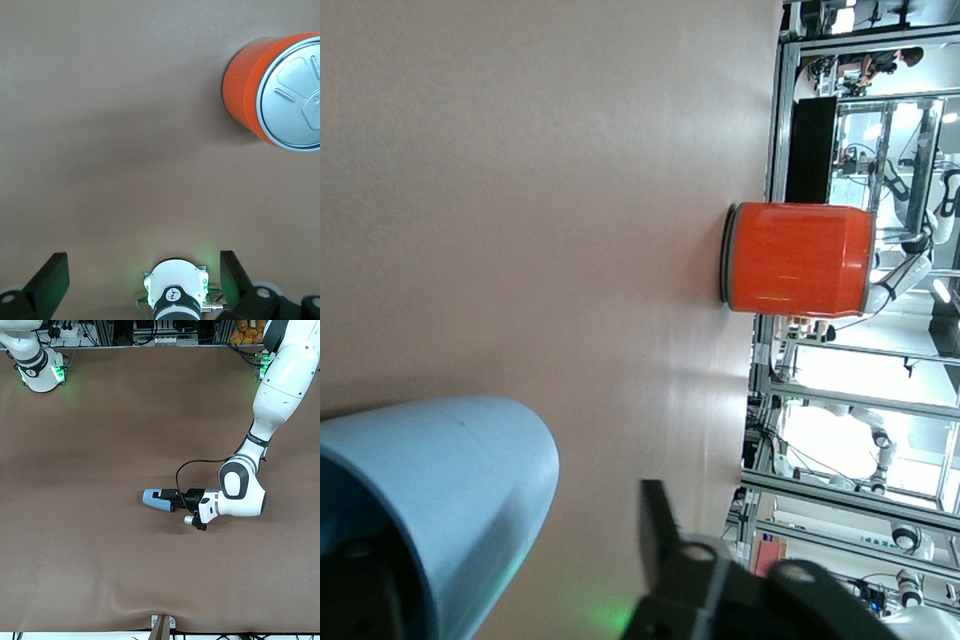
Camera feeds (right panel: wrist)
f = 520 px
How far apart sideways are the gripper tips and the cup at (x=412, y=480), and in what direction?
1.1 in left

